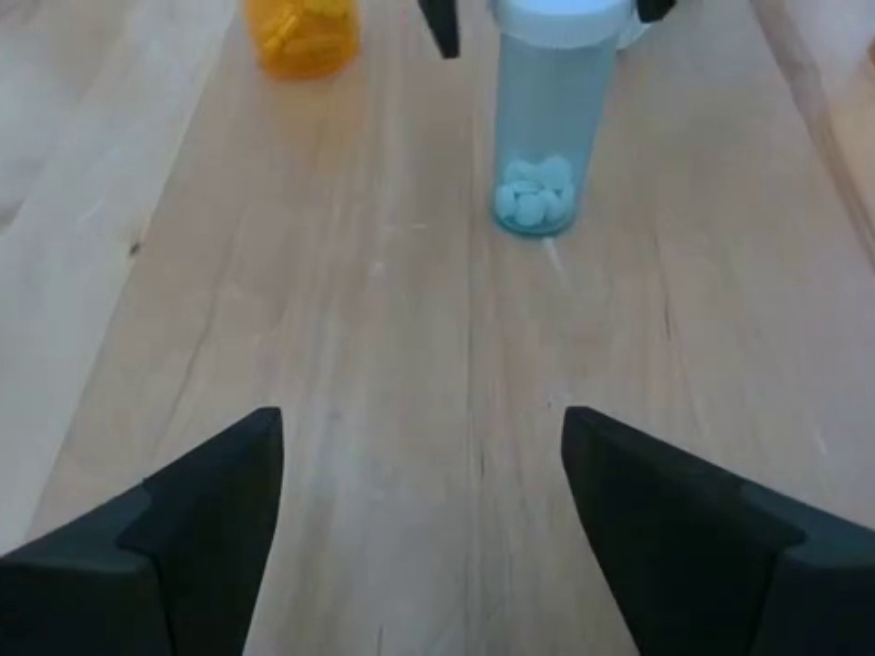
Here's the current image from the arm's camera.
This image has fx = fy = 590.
Viewing this photo the right way up, on which side of the white cap at <593, 26> does the orange bottle at <305, 30> appear: right or left?
Left
If a spotlight sweeping sideways lit the orange bottle at <305, 30> first and then the white cap at <593, 26>, which way was it moving, left or right?
Right
With one ping from a sonar on the camera, would it pick up the echo off the orange bottle at <305, 30> after the one off the white cap at <593, 26>?
Yes
